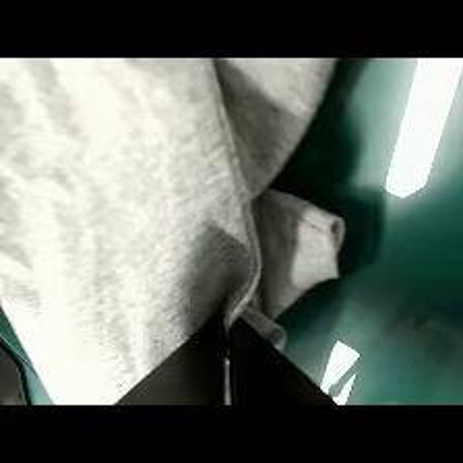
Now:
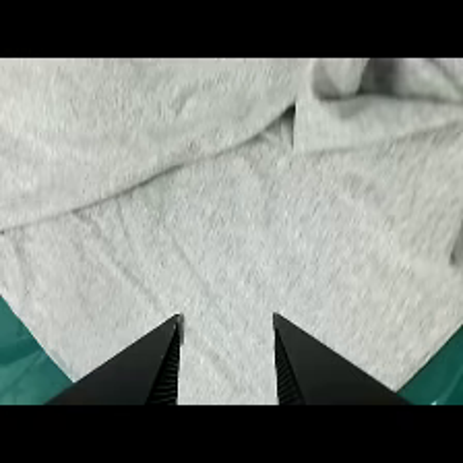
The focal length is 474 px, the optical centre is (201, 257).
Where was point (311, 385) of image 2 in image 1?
on the gripper
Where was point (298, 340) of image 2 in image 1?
on the gripper
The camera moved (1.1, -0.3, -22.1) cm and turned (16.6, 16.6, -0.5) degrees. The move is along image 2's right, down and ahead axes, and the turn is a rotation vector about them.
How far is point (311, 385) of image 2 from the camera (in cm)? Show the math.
Same point in image 1: it moves with the camera, so can't triangulate
Depth: about 11.5 cm
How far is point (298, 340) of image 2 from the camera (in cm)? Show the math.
Same point in image 1: it moves with the camera, so can't triangulate
Depth: about 13.9 cm
